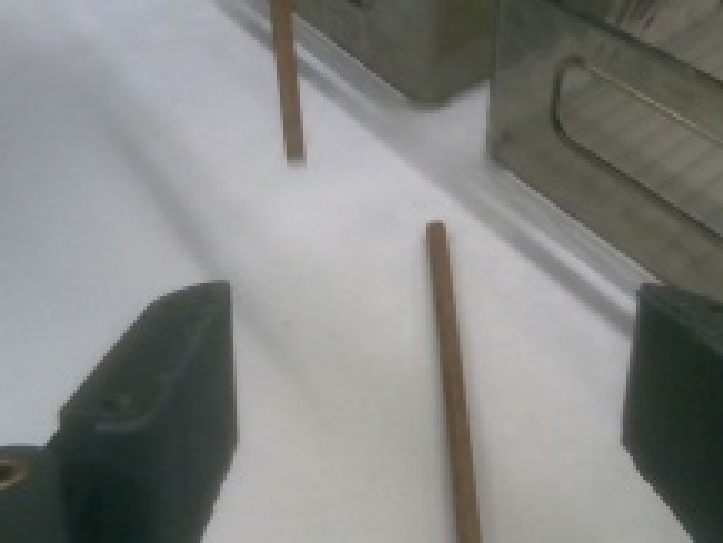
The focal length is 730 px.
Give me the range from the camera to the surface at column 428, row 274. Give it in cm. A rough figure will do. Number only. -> 25
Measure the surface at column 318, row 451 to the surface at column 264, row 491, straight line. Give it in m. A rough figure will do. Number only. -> 0.02
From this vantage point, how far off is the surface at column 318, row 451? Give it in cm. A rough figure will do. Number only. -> 21
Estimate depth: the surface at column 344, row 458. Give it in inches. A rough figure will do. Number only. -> 8
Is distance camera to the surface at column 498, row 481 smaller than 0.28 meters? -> yep
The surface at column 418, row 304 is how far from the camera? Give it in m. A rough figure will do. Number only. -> 0.24
